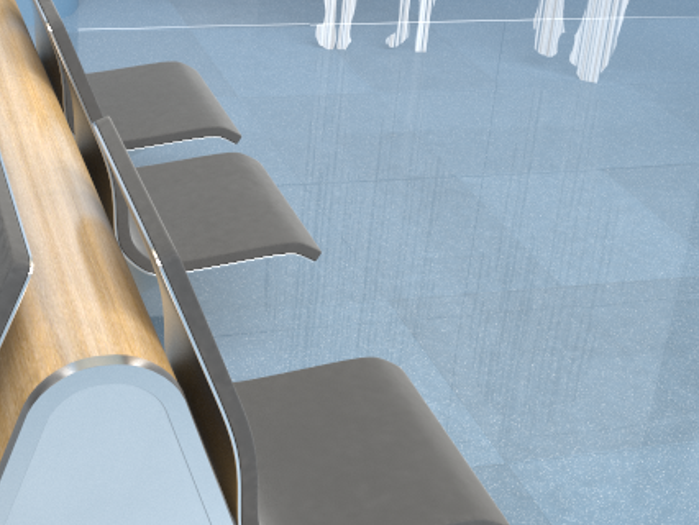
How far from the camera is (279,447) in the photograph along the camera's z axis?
237 centimetres

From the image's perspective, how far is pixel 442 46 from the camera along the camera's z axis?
5.64 meters

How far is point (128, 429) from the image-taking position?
183 centimetres

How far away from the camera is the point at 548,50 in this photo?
542 cm

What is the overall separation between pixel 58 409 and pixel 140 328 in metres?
0.17

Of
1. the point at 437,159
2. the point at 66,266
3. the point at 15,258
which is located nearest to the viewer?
the point at 15,258

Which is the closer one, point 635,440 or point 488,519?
point 488,519

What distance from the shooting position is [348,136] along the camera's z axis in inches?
185

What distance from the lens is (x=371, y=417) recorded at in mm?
2441

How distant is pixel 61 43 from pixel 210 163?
753 millimetres

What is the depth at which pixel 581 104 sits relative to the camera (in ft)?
17.0

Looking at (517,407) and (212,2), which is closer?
(517,407)

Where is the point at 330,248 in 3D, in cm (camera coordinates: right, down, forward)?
(-5, -4, 395)

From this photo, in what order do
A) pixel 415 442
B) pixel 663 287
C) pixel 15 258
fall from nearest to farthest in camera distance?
pixel 15 258 → pixel 415 442 → pixel 663 287

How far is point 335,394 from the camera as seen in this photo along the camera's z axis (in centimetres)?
251

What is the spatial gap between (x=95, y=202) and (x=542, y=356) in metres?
1.54

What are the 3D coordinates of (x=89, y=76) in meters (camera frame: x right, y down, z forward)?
(-0.70, -0.50, 3.88)

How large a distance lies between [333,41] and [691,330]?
2.23m

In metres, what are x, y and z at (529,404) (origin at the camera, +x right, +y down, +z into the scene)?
(0.41, 0.32, 3.31)

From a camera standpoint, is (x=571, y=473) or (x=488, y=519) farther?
(x=571, y=473)

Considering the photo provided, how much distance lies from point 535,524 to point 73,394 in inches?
54.2

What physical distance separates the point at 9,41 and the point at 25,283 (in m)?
1.18

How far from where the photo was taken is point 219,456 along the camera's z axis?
213cm
